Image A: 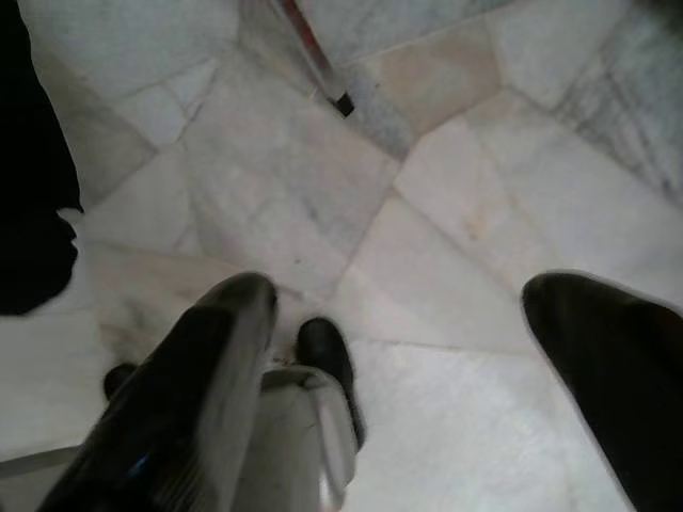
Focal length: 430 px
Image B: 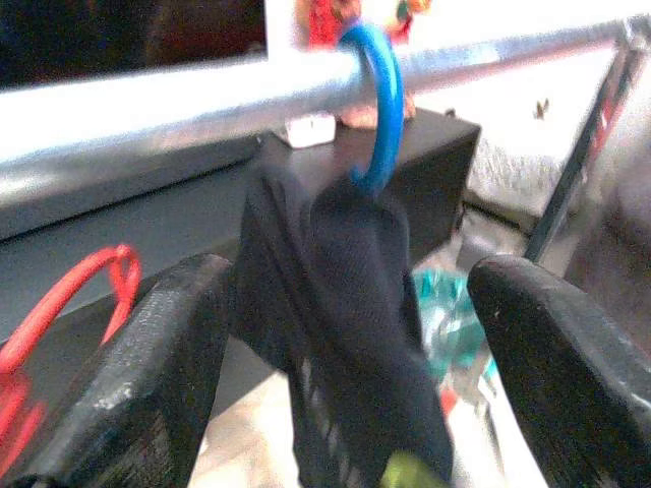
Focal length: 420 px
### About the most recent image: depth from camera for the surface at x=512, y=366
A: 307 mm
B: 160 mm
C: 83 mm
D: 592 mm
C: 83 mm

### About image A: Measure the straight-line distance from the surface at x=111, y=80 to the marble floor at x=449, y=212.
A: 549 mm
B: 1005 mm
A: 549 mm

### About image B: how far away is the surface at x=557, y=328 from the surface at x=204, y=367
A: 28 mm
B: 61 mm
B: 61 mm

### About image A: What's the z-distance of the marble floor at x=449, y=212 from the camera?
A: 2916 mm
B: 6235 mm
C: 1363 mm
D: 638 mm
D: 638 mm

